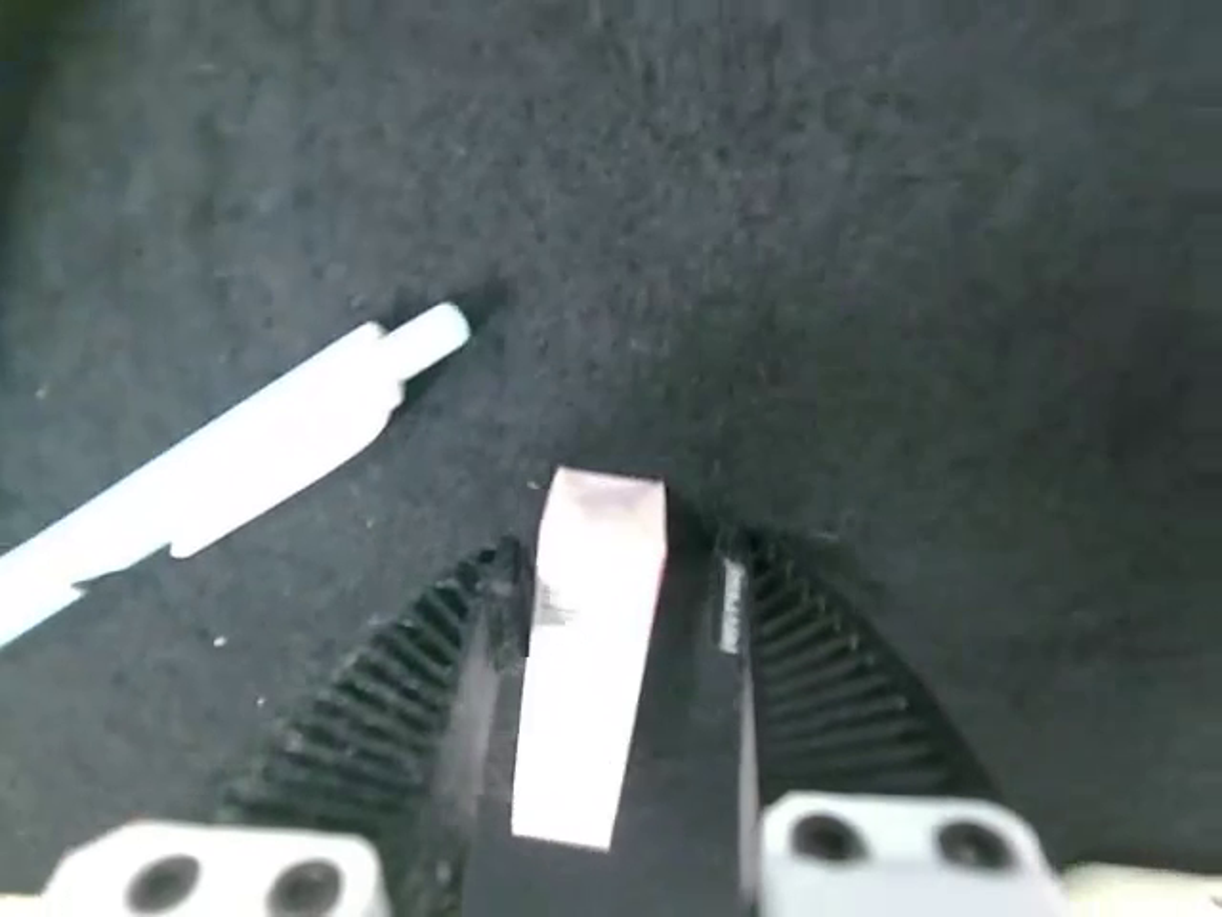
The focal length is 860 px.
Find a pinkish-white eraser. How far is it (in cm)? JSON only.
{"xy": [583, 688], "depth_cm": 12.9}
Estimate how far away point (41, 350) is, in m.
0.121
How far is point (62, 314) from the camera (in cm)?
11.8
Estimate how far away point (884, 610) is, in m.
0.134
